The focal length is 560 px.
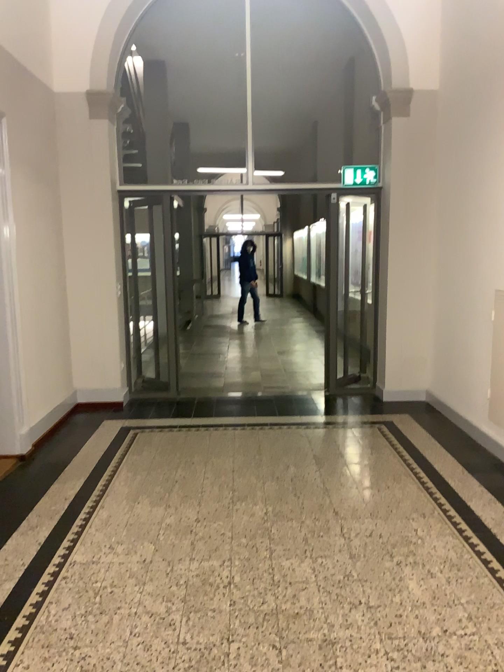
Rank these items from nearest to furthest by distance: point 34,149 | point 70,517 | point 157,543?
point 157,543 → point 70,517 → point 34,149

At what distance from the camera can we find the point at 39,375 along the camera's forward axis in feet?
14.8

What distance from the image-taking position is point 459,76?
475cm

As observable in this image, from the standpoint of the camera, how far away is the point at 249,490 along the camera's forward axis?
3.55 m

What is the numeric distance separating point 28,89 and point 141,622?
398 centimetres

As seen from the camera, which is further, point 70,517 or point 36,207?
point 36,207

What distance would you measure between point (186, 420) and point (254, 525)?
6.34 ft

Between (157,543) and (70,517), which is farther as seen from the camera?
(70,517)

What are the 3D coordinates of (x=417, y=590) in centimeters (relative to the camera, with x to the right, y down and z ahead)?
(74, 117, 250)

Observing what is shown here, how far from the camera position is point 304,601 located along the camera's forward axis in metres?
2.44

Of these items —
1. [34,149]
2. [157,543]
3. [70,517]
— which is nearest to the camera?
[157,543]

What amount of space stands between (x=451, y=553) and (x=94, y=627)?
1.73 m

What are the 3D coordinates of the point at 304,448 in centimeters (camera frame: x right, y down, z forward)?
(41, 92, 429)

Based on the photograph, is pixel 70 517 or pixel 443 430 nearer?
pixel 70 517

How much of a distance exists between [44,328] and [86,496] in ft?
5.81

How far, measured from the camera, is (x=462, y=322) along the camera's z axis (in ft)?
15.6

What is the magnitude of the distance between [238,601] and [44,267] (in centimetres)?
341

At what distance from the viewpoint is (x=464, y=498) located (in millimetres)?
3393

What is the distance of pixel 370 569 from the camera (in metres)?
2.67

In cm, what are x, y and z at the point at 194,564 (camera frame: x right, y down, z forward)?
(-28, 115, 272)

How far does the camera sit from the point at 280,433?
15.3 feet

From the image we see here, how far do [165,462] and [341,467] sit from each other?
1261 millimetres

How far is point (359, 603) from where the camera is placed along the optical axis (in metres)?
2.42
